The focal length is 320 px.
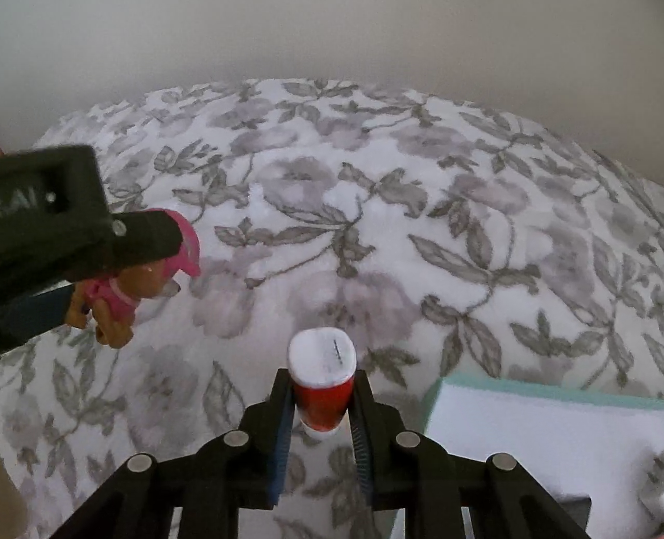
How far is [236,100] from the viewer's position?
342 millimetres

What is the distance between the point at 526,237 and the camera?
0.203 m

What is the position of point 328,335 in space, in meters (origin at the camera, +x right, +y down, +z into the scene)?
(-0.001, 0.020, 0.097)

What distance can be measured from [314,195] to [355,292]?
3.30 inches

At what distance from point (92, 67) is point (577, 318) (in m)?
0.814

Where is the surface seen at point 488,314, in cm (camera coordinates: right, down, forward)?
(9.7, 2.6, 17.9)

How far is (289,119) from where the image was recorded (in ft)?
0.995

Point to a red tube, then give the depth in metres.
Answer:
(322,386), 0.087 metres

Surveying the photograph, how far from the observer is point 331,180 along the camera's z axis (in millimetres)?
240

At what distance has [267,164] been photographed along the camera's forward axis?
0.265 m

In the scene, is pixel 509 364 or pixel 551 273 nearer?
pixel 509 364

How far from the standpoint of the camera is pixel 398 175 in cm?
24.6

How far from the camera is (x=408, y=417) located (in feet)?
0.503

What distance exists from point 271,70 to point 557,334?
0.445 metres

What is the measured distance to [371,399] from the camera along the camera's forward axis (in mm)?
96

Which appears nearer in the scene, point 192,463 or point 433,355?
point 192,463

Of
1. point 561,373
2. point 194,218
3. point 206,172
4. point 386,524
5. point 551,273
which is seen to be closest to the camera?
point 386,524
